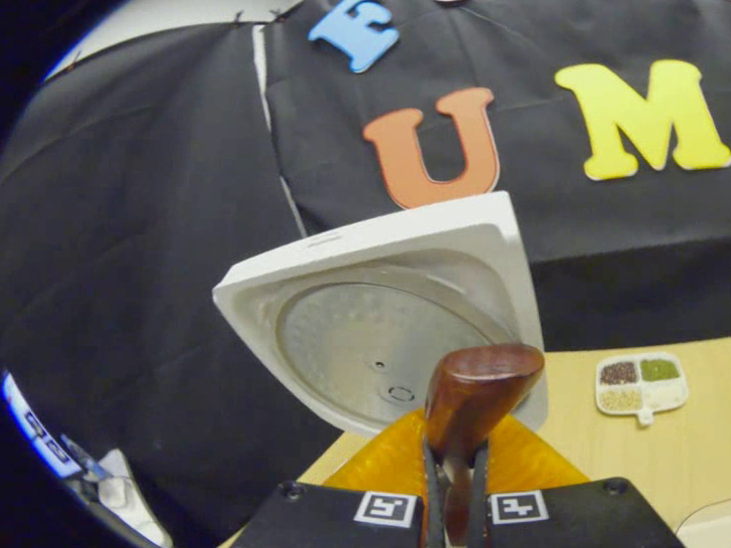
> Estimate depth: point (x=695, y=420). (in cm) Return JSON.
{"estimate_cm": 21.5}
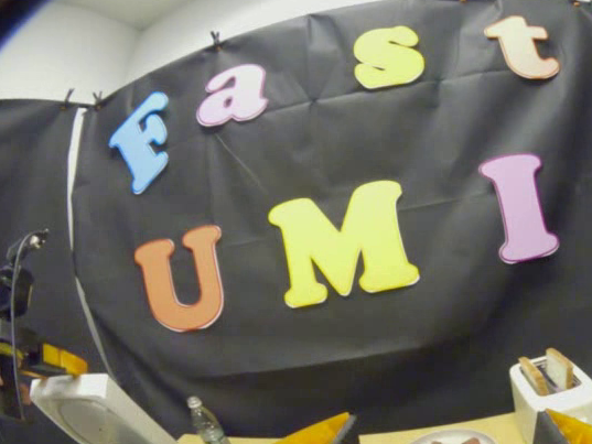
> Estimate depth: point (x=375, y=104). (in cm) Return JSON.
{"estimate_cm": 91.9}
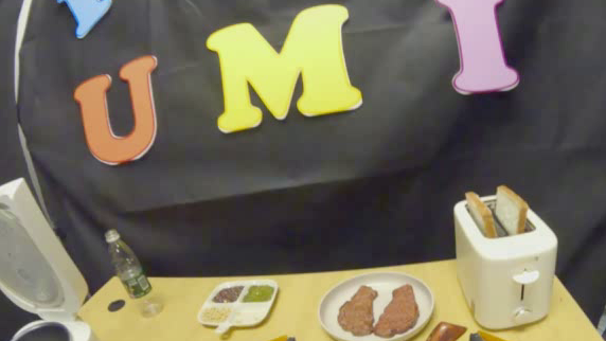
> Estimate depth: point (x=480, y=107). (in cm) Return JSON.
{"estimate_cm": 69.2}
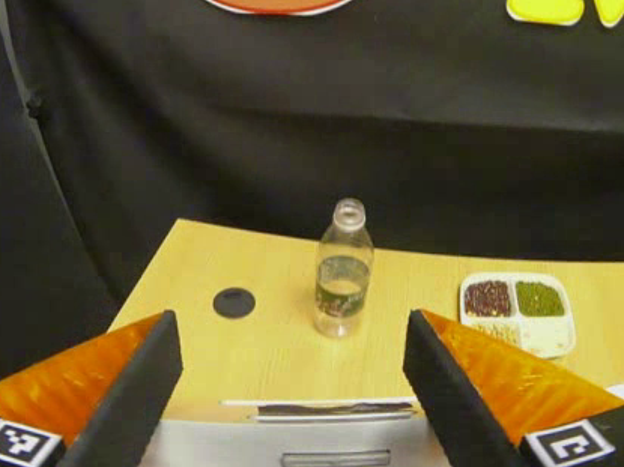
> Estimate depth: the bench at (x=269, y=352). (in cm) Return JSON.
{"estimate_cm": 54.3}
